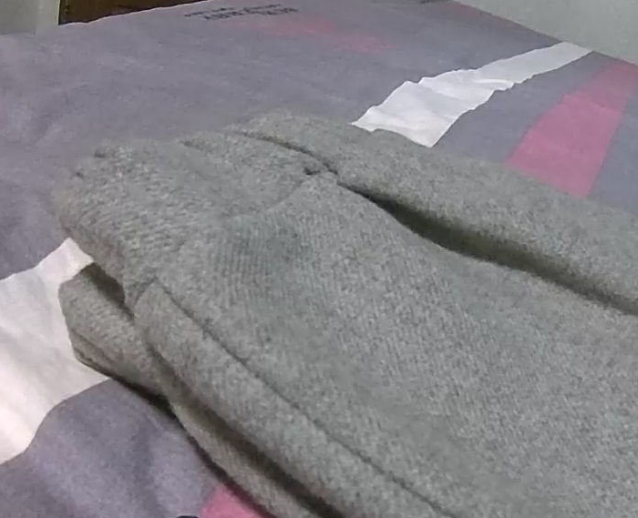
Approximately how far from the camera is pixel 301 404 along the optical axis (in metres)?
0.136

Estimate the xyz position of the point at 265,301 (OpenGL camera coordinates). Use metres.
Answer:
(-0.012, -0.010, -0.158)

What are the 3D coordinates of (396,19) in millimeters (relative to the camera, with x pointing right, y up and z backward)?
(89, 308, -832)

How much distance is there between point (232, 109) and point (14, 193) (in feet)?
0.539

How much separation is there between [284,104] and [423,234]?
0.229m

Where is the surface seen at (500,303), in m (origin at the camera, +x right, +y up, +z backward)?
(0.053, -0.013, -0.196)

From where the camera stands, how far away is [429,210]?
0.689ft

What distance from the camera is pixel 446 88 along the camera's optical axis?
0.522 m

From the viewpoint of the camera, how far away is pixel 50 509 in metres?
0.129

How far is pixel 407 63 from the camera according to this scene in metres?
0.591

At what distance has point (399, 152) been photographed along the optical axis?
0.768 ft

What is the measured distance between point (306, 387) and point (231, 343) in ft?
0.062

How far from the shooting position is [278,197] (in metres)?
0.200

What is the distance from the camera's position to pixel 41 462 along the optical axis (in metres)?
0.141

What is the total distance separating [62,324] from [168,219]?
50mm

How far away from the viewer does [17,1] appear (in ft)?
6.480

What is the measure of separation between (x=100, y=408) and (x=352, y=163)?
0.111 metres

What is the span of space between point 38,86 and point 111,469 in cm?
31.9
